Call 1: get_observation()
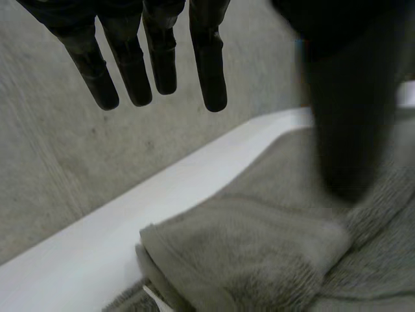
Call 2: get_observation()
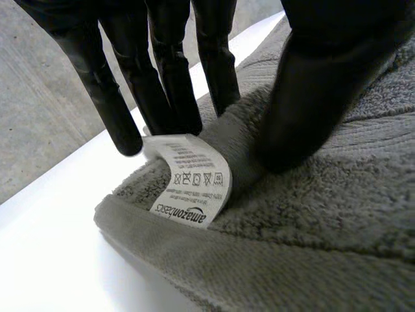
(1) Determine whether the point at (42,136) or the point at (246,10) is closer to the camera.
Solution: the point at (42,136)
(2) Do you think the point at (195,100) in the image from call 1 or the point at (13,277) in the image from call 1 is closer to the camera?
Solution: the point at (13,277) in the image from call 1
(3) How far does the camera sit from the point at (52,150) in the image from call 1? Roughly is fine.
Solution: about 48 centimetres
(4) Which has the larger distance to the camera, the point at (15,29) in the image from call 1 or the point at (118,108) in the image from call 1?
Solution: the point at (118,108) in the image from call 1
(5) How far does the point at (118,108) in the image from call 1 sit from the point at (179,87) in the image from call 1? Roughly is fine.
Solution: about 20 centimetres
